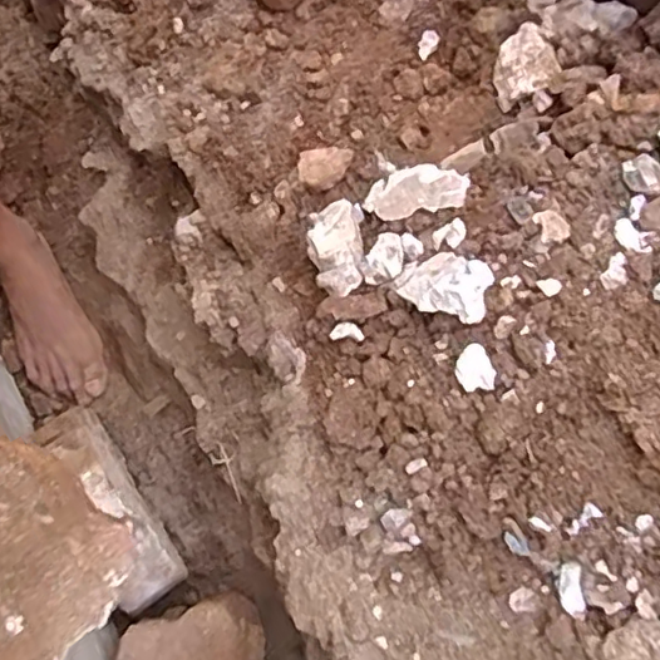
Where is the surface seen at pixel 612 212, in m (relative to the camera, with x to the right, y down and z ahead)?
(0.170, -0.074, 0.443)

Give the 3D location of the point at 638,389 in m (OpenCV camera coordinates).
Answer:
(0.166, 0.029, 0.411)

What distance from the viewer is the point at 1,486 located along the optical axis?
13.59 inches

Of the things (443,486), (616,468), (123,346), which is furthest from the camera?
(123,346)

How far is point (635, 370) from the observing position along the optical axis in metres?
0.412

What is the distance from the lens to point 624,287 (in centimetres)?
42.5

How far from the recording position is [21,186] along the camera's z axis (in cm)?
90.6

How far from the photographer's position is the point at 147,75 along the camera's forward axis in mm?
620

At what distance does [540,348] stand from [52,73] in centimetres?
69.4

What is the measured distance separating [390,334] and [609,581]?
7.52 inches

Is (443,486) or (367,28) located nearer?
(443,486)

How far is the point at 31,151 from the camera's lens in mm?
886

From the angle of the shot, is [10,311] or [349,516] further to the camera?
[10,311]

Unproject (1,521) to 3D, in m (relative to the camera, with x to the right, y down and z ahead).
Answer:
(-0.155, 0.088, 0.345)

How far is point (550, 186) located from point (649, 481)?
183 mm

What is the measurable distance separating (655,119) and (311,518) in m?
0.340

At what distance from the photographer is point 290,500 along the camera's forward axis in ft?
1.739

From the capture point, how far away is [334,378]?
51.1cm

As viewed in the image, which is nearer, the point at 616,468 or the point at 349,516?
the point at 616,468

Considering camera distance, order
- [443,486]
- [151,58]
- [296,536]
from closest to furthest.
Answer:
1. [443,486]
2. [296,536]
3. [151,58]

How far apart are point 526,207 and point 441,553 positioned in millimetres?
223

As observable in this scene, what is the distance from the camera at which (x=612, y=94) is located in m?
0.445
